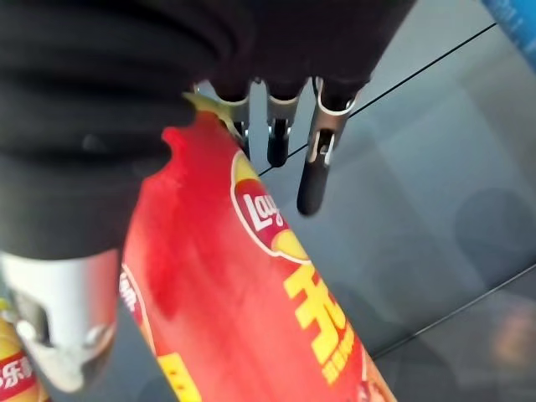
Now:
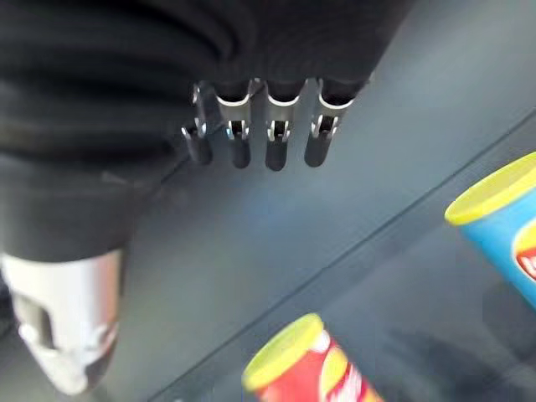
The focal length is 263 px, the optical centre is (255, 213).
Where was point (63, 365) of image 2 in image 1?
on the gripper
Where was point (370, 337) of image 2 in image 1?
[324, 253]
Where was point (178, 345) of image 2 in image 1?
hidden
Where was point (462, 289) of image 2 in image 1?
[434, 201]
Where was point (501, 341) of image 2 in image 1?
[468, 261]
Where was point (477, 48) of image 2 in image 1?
out of view
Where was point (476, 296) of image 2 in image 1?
[449, 210]
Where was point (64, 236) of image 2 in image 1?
on the gripper
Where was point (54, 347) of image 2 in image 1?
on the gripper
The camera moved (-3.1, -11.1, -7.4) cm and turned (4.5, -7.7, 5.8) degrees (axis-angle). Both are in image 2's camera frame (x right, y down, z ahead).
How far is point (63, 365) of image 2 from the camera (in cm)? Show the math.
In image 1: it moves with the camera, so can't triangulate
Depth by eye ≈ 8.9 cm
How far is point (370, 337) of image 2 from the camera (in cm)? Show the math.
In image 1: (324, 253)
Lens distortion: small
Corrected for the turn = (324, 253) rotated by (-4.5, 7.7, -5.8) degrees = (370, 267)
Parallax in y = 267 - 337 = -70 px
Pixels from centre = 267 - 213 = 54 px
Depth = (focal length × move down - pixels from centre × move ahead) / parallax = (263 × (-11.1) - 54 × (-7.4)) / (-70) = (-2919.3 - (-399.6)) / (-70) = -2519.7 / (-70) = 36.0 cm
